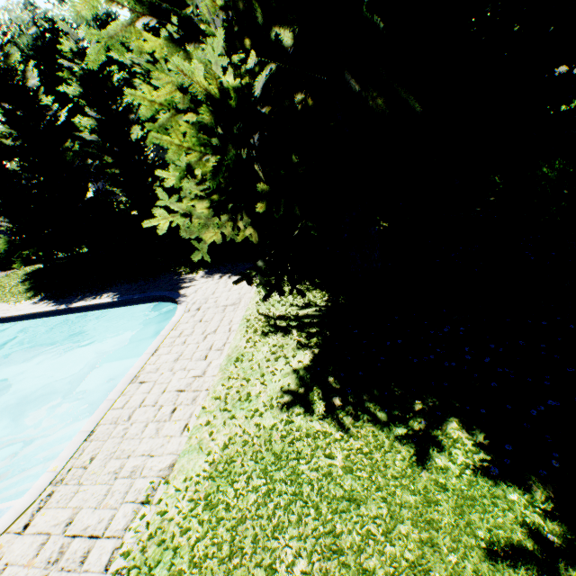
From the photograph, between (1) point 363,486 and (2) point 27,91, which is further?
(2) point 27,91

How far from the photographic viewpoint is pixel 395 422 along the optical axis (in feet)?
16.0

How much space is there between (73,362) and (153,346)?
787cm

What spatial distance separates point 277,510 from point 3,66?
26379 mm

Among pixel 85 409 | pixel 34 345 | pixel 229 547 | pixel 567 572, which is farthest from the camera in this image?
pixel 34 345

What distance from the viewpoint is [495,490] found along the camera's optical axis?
12.1 feet

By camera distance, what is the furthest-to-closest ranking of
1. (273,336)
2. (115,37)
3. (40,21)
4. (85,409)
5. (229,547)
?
1. (40,21)
2. (85,409)
3. (273,336)
4. (115,37)
5. (229,547)

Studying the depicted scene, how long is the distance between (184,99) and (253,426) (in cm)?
658

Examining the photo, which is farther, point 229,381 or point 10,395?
point 10,395

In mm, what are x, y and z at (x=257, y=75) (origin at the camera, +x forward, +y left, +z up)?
(4699, 492, 3473)

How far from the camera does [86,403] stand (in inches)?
405

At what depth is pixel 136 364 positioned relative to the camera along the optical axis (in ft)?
26.0

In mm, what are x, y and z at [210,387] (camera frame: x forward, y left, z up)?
(6574, 1777, -2270)

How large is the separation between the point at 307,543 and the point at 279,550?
0.37 meters

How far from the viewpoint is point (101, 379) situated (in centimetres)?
1145

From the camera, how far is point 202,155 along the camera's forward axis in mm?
6234

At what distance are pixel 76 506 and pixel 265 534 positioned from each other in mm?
3352

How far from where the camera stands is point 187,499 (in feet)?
14.7

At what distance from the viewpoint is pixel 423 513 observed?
363cm

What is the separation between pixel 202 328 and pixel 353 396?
5341 millimetres

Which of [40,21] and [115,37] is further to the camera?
[40,21]

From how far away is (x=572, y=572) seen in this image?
9.64 ft

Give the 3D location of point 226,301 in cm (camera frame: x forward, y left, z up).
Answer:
(1036, 222, -47)
